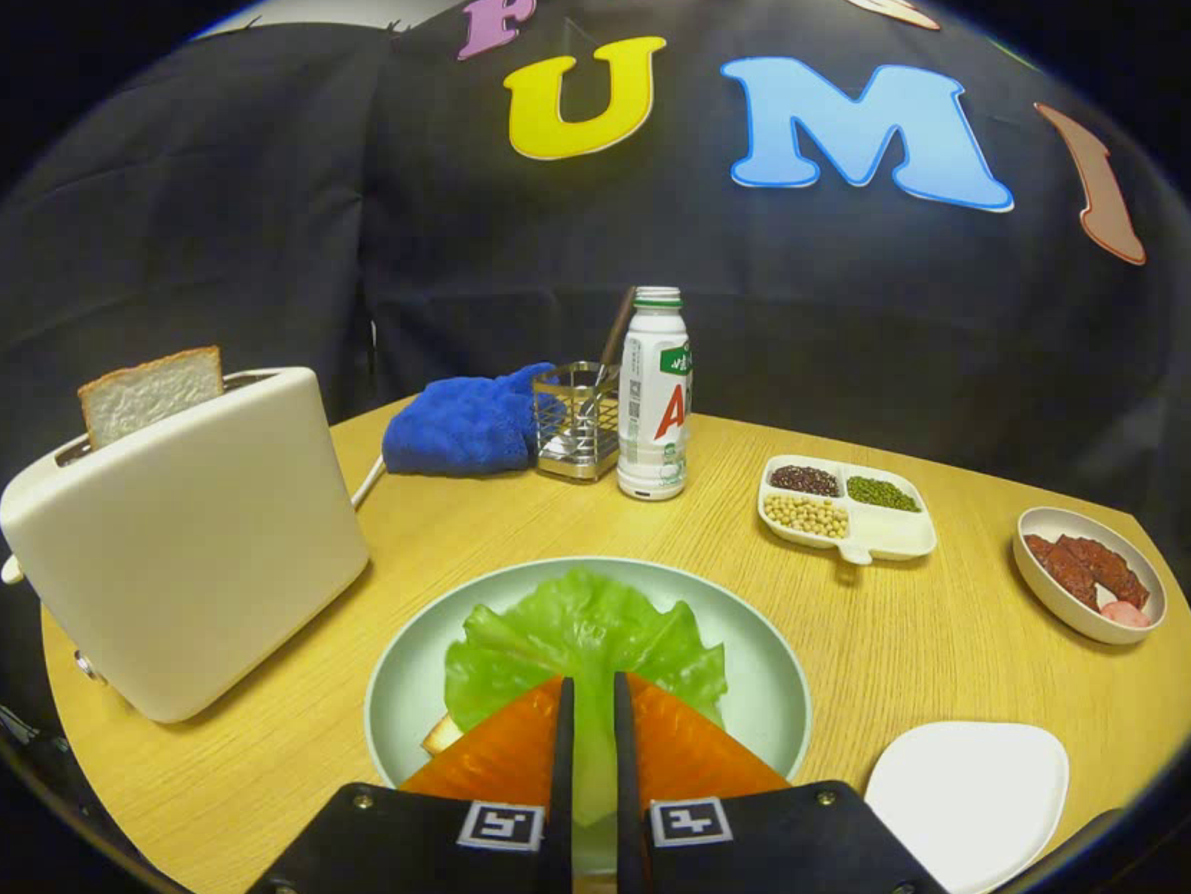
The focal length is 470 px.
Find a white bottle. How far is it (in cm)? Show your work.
Position in the image: (657, 353)
Endpoints: (618, 391), (690, 394)
Size in the image = sqrt((690 - 618)^2 + (394 - 391)^2) = 72 px
Physical size ≈ 5.9 cm
Distance from the camera = focal length * physical size / size in the image = 470 * 5.9 / 72 = 38.5 cm
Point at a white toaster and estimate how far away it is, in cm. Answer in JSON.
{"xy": [211, 576], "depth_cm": 17.3}
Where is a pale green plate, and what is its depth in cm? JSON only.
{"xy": [765, 705], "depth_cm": 19.1}
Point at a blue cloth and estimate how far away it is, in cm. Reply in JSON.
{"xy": [465, 432], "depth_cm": 43.3}
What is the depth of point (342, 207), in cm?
75.4
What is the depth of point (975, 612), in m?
0.25
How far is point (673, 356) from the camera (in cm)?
35.2
